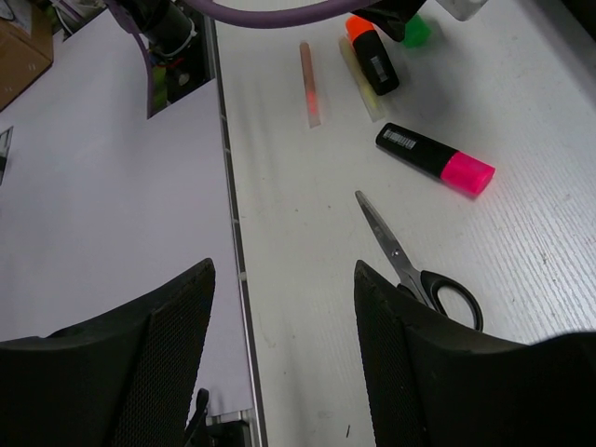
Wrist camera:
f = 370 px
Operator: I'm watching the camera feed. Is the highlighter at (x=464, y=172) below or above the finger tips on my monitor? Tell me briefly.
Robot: In the picture, the highlighter at (x=464, y=172) is above the finger tips.
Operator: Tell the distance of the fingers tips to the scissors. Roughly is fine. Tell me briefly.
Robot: Approximately 17 centimeters.
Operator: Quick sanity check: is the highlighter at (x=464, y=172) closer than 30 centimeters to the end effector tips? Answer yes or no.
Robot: Yes
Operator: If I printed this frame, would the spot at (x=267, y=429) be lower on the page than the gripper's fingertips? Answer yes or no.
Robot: Yes.
